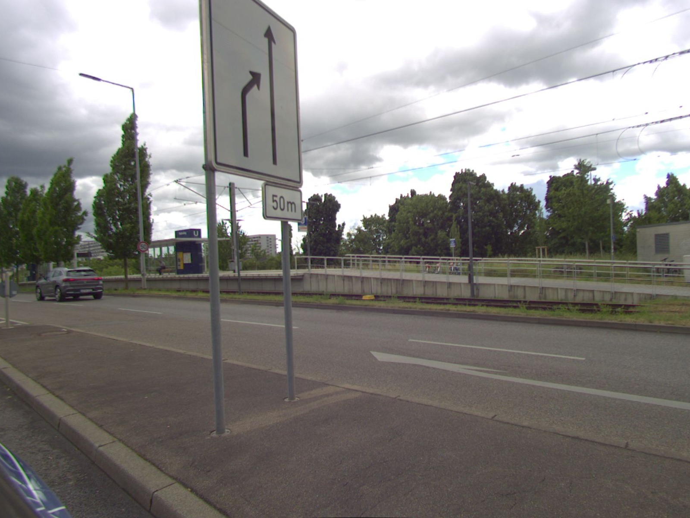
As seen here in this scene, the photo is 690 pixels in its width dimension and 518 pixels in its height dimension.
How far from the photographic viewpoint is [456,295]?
1830 cm

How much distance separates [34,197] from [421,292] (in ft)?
114

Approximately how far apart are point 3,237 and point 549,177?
51600mm

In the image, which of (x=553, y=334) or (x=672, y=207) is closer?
(x=553, y=334)

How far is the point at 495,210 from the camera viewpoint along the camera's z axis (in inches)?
1682

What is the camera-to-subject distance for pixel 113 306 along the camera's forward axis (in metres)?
17.5

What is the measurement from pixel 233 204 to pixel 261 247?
20.3m

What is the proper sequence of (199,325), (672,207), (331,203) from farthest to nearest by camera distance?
(331,203)
(672,207)
(199,325)

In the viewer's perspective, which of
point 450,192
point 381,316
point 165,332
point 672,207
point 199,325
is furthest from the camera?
point 450,192

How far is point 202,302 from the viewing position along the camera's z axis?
59.9 feet

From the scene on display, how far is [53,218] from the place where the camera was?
32541mm

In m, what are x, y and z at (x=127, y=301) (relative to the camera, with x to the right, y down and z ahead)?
(-10.24, 1.92, 20.71)

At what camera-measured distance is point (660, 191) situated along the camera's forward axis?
40.2 meters

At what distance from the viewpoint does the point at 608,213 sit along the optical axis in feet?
91.3

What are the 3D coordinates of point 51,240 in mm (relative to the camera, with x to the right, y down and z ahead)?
(-21537, -1302, 32527)

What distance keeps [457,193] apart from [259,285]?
2442cm

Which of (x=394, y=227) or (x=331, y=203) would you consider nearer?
(x=394, y=227)

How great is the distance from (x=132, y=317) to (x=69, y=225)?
2533 centimetres

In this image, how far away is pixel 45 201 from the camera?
1305 inches

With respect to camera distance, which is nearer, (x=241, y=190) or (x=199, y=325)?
(x=199, y=325)

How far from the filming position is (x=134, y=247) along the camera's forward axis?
85.6 feet

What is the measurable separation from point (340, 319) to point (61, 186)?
31364mm

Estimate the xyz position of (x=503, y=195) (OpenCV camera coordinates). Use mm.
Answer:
(16718, -6447, 44549)
